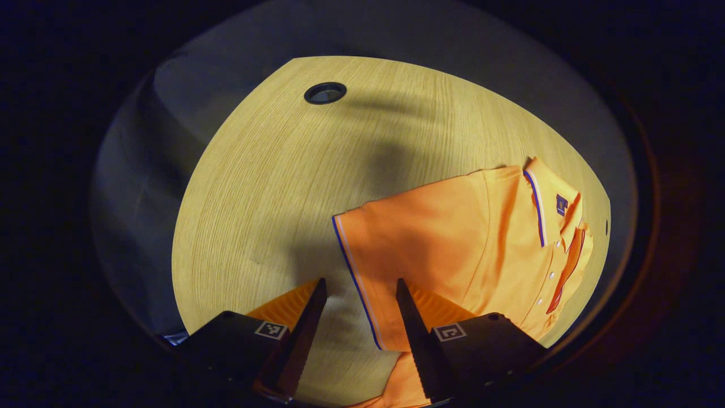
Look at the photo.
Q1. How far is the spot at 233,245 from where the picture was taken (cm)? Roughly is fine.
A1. About 14 centimeters.

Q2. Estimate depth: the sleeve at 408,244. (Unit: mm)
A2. About 137 millimeters.

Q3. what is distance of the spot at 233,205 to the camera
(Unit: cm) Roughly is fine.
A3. About 15 centimeters.

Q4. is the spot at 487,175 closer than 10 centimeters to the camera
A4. No.

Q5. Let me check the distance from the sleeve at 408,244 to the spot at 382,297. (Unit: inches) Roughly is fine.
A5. About 2 inches.

